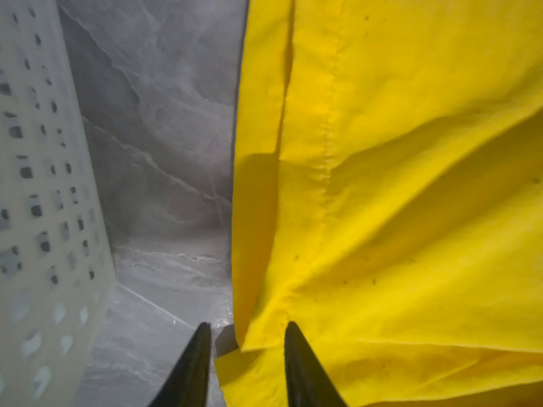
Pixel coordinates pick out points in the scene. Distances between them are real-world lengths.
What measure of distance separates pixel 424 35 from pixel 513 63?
4.5 cm

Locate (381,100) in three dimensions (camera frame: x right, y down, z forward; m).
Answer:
(0.052, -0.046, 0.115)

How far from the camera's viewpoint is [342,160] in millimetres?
115

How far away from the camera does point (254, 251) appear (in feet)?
0.383

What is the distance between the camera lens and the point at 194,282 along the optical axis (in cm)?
13.4

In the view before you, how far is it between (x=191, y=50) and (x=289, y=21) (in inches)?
1.96

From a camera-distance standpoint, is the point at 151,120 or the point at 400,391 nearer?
the point at 151,120

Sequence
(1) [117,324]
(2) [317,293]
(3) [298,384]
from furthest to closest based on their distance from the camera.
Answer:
(1) [117,324]
(2) [317,293]
(3) [298,384]

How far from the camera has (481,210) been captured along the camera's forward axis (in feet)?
0.361

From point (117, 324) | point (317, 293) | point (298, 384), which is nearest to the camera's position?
point (298, 384)

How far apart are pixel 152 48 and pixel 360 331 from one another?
0.167 metres

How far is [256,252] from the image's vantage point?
0.381 feet

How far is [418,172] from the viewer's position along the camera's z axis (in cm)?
11.1

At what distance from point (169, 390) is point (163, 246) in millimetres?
82

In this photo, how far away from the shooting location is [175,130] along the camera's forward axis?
0.118 meters

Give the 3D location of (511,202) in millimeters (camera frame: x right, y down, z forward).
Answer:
(103, 0, 110)

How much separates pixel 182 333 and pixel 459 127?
0.598 ft

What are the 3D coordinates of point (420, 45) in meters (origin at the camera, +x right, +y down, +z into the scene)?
(0.069, -0.069, 0.115)

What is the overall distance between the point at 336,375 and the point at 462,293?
8.0 cm

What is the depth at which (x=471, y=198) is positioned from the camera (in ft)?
0.367

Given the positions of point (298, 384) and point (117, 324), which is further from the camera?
point (117, 324)

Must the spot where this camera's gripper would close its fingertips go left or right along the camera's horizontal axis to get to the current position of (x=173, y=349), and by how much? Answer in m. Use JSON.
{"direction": "left", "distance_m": 0.053}

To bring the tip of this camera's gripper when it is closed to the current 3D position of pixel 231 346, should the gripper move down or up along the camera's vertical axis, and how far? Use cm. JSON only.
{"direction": "down", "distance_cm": 3.5}

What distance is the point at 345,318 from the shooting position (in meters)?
0.110

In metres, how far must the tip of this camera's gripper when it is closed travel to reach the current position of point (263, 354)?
0.043

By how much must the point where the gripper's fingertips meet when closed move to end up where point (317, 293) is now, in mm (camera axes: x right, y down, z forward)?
(32, -12, 17)

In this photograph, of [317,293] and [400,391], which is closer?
[317,293]
